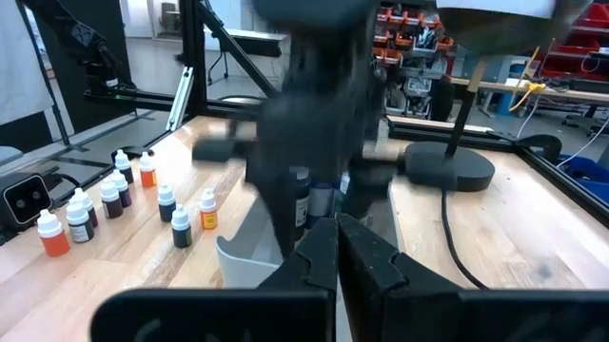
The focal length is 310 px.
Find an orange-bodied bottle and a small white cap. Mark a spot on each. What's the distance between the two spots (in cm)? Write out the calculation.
Orange-bodied bottle: at (147, 162), depth ~ 42.2 cm
Small white cap: at (49, 224), depth ~ 29.2 cm
Gap across the image ~ 6.8 cm
Depth gap = 42.2 - 29.2 = 13.0 cm
Total distance = sqrt(gap across the image**2 + depth gap**2) = sqrt(6.8**2 + 13.0**2) = 14.7 cm
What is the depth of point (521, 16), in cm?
37.2
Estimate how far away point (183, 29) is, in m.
0.636
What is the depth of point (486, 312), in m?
0.035
